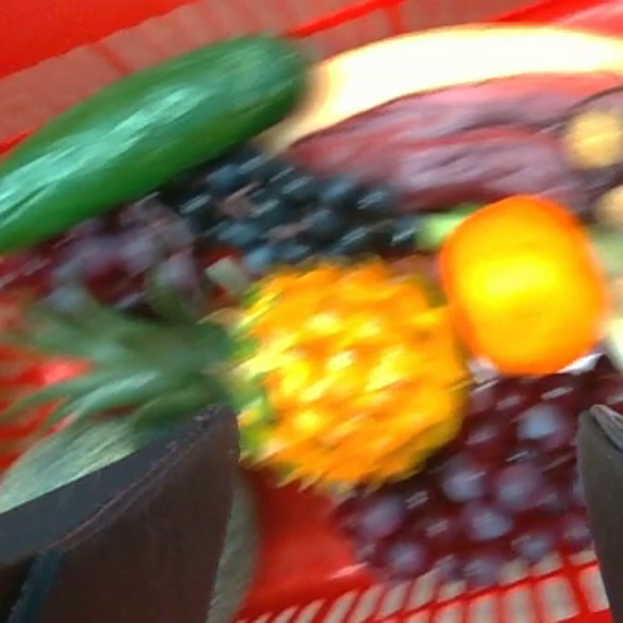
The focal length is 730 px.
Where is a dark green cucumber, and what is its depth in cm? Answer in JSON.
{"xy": [171, 117], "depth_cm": 29.9}
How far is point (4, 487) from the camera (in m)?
0.295
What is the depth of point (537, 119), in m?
0.320
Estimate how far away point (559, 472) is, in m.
0.312
